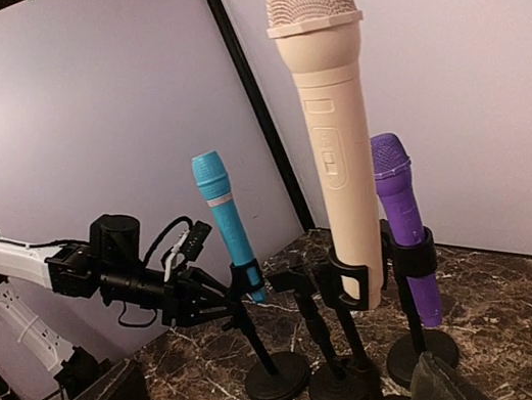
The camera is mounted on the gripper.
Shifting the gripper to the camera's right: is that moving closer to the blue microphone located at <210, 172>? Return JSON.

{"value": "no"}

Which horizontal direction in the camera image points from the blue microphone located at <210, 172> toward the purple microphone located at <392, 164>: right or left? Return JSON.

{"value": "right"}

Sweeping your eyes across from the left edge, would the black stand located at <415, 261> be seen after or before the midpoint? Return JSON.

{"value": "after"}

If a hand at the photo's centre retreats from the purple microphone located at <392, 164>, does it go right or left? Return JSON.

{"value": "left"}

